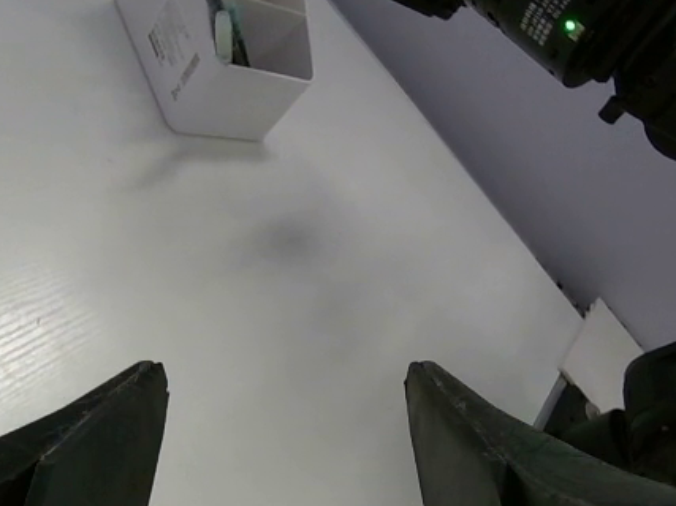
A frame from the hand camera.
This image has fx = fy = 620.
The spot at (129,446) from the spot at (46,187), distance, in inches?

roughly 11.1 in

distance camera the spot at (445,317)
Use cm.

The spot at (445,317) sits about 54.0 cm away.

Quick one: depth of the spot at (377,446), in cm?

It's roughly 40.3 cm from the lens.

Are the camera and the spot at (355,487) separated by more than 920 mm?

No

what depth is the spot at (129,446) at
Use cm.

Its depth is about 11.7 cm.

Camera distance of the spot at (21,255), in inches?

It's 12.7 in away.

